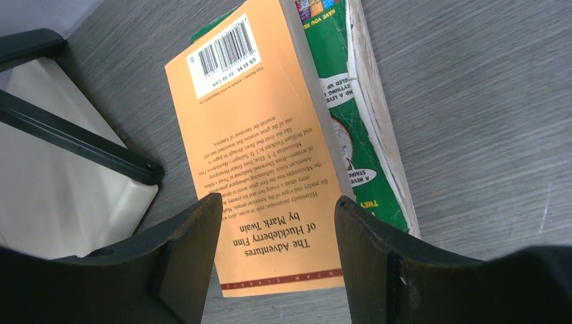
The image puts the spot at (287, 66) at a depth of 166 mm.
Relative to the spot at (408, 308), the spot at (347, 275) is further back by 56 mm.
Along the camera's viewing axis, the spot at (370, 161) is 169 mm out.
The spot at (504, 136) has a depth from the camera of 163 mm.
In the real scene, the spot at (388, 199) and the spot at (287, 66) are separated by 94 mm, point to point.
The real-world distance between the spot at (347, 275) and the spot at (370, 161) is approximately 72 mm.
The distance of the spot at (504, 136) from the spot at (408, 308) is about 147 mm.
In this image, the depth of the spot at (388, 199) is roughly 164 mm.
